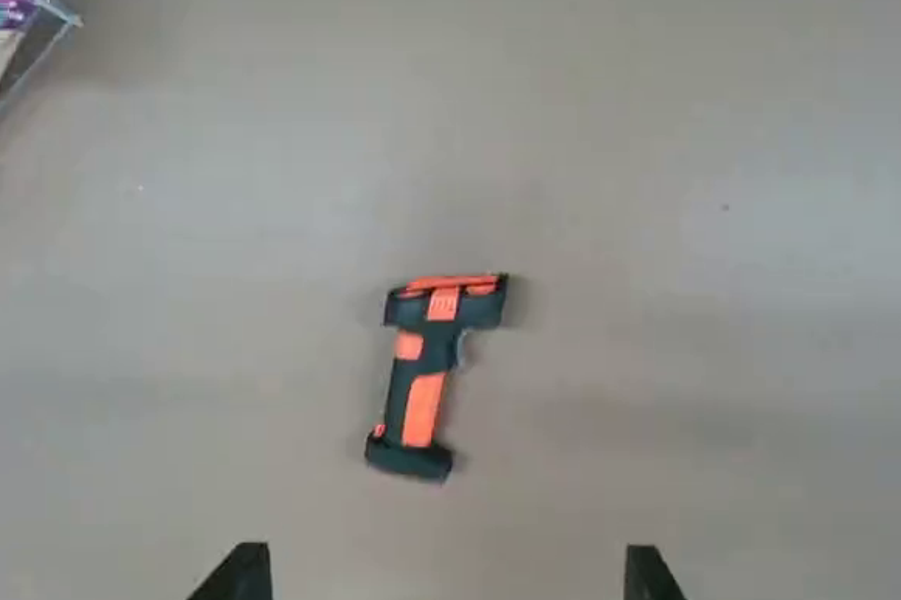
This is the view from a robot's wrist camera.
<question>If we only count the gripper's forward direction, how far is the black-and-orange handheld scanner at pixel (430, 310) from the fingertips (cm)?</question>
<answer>~34.1 cm</answer>
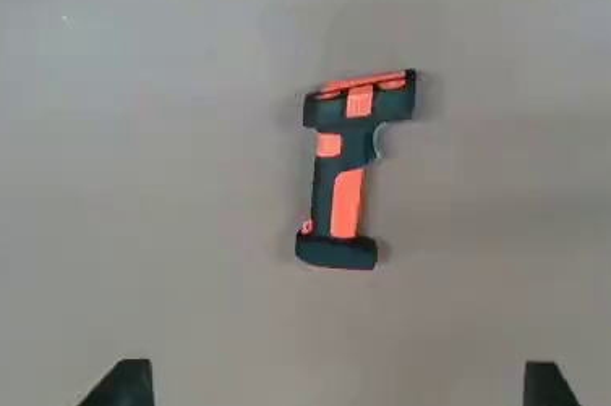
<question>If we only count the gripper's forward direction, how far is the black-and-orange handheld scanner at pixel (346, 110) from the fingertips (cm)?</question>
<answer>~40.7 cm</answer>
